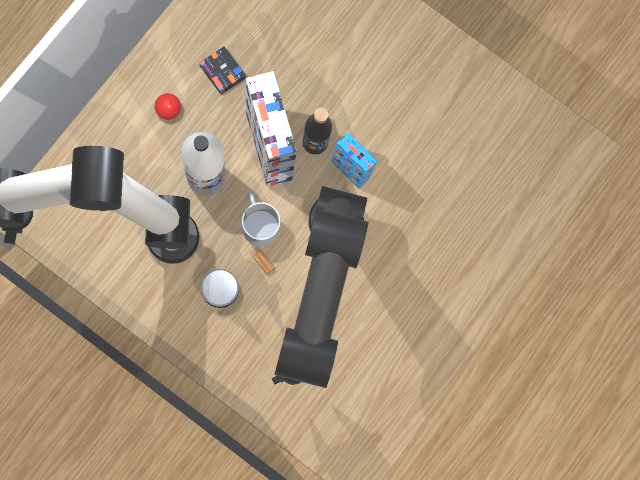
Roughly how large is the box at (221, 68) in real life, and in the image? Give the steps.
Physical size ~ 9.0 cm
Edge pixels: (211, 55), (233, 85)
Size in the image = sqrt((233 - 211)**2 + (85 - 55)**2) = 37 px
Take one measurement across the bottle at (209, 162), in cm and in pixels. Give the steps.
Physical size ~ 8.2 cm
Edge pixels: (184, 166), (223, 161)
Size in the image = sqrt((223 - 184)**2 + (166 - 161)**2) = 39 px
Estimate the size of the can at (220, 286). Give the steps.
Physical size ~ 8.5 cm
Edge pixels: (220, 269), (220, 307)
Size in the image = 307 - 269 = 38 px
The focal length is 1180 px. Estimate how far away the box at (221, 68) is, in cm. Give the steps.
Depth = focal length * physical size / size in the image = 1180 * 9.0 / 37 = 287.0 cm
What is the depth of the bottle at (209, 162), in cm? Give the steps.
Depth = focal length * physical size / size in the image = 1180 * 8.2 / 39 = 248.1 cm
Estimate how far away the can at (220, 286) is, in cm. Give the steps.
Depth = focal length * physical size / size in the image = 1180 * 8.5 / 38 = 263.9 cm
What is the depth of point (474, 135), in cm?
277.1
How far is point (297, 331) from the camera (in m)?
2.265
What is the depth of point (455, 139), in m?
2.767
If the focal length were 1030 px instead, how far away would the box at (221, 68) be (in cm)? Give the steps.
Depth = focal length * physical size / size in the image = 1030 * 9.0 / 37 = 250.5 cm
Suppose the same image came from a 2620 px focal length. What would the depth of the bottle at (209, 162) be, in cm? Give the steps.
Depth = focal length * physical size / size in the image = 2620 * 8.2 / 39 = 550.9 cm
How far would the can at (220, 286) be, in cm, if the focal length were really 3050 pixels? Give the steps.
Depth = focal length * physical size / size in the image = 3050 * 8.5 / 38 = 682.2 cm
